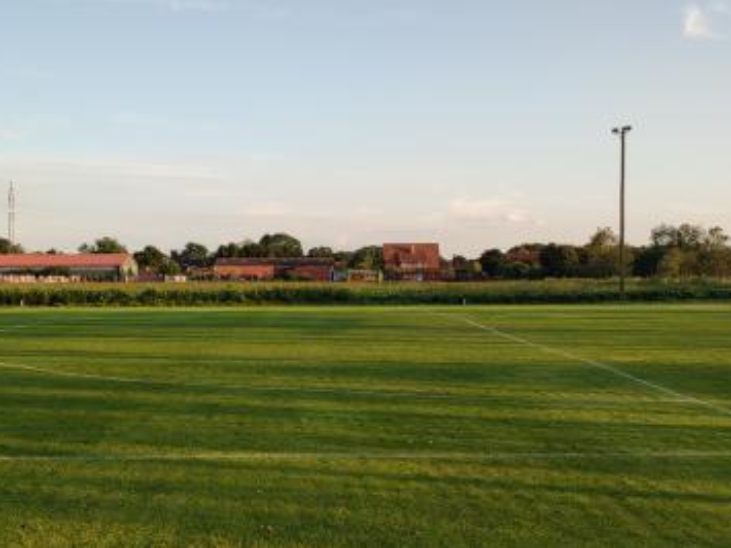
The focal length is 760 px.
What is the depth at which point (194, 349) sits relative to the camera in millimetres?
17392

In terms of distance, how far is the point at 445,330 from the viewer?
23.5 meters

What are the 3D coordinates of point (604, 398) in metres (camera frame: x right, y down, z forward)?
(3.24, 1.72, 10.87)

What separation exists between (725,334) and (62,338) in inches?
717

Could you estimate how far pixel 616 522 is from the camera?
17.5 ft

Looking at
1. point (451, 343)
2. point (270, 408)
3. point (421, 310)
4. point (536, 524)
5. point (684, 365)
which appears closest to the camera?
point (536, 524)

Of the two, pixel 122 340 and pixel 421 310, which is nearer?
pixel 122 340

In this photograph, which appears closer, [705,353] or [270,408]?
[270,408]

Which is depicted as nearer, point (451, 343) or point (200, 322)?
point (451, 343)

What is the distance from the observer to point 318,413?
9334 millimetres

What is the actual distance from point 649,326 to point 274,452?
20.9m

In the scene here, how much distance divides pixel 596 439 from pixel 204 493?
14.1 ft

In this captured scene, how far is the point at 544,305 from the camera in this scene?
4344cm

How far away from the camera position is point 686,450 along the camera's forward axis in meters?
7.69

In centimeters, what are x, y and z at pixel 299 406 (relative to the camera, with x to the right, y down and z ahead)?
(-86, 172, 974)

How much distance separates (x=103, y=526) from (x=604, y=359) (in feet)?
42.2

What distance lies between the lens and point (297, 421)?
8767 mm

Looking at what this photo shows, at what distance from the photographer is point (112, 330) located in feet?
75.9

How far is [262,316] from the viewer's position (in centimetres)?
3201

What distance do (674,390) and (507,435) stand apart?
4.70m

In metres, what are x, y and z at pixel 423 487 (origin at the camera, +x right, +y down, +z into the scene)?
(0.44, 1.68, 6.06)

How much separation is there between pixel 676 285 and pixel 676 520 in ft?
173

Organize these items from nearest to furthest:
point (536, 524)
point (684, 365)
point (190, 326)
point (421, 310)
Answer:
point (536, 524), point (684, 365), point (190, 326), point (421, 310)
